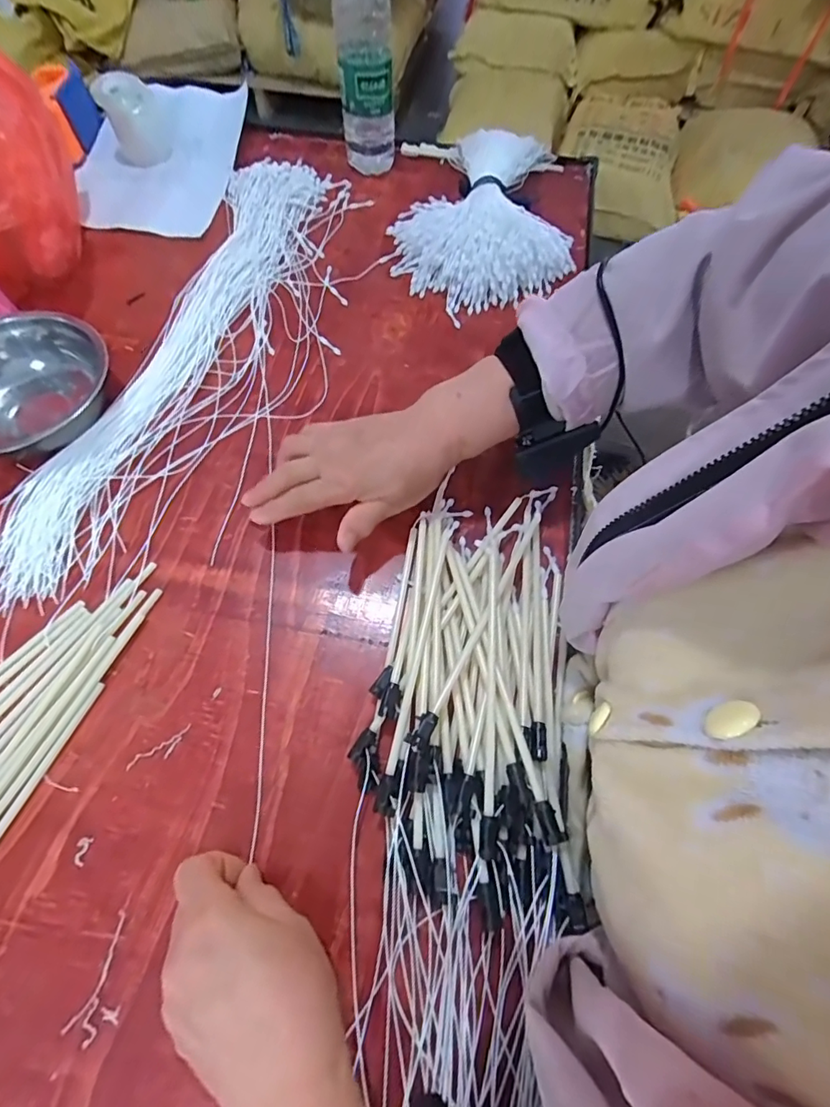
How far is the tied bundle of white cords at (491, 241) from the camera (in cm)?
57.2
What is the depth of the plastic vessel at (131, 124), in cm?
64.1
